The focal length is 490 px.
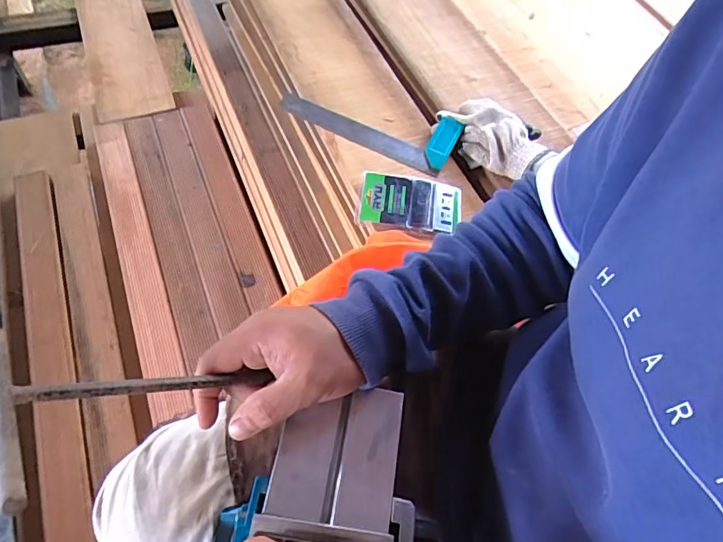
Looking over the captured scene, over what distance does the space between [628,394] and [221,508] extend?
0.898ft

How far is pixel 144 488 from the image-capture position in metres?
0.347

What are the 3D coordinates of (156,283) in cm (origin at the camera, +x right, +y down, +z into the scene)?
(-41.2, 2.6, 97.5)

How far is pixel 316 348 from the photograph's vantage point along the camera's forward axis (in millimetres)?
305

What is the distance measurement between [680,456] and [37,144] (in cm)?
148.9

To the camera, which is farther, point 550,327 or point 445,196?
point 445,196

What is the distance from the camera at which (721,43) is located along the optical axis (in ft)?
0.736

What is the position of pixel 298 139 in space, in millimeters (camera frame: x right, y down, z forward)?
(-120, -250, 930)

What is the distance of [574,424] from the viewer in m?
0.290

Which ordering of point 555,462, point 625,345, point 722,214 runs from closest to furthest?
point 722,214 < point 625,345 < point 555,462

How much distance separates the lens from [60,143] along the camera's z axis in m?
1.291

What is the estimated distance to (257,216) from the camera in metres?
1.103

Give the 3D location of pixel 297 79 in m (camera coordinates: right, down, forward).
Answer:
(-0.119, -0.355, 0.904)

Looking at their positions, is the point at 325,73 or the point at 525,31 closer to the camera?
the point at 325,73

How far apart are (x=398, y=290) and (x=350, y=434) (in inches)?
3.97

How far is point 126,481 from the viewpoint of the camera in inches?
14.05

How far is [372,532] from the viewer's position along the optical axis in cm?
28.1

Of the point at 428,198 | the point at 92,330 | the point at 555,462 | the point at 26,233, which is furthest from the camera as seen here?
the point at 26,233

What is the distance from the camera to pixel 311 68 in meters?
0.918

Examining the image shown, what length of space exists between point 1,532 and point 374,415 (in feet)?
2.243

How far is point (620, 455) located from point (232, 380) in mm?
226

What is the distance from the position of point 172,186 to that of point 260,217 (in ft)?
0.754

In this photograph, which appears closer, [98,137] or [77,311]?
[77,311]
